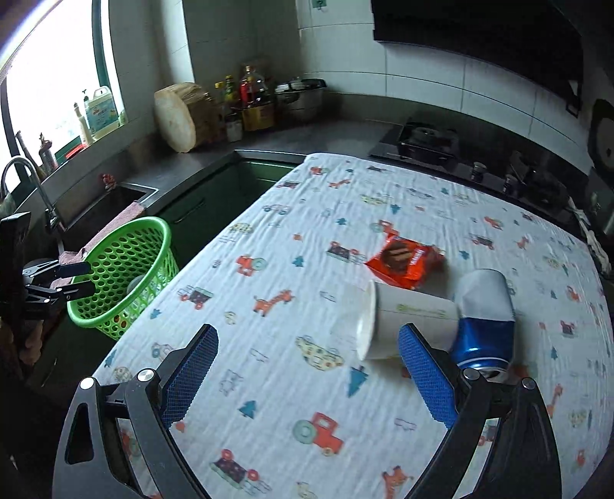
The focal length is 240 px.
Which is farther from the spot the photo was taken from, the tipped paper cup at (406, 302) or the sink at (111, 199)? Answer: The sink.
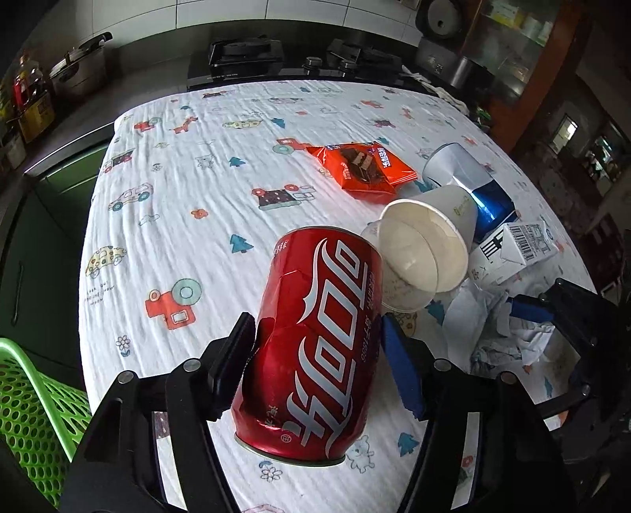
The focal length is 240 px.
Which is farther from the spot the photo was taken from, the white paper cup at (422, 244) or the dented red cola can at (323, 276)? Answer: The white paper cup.
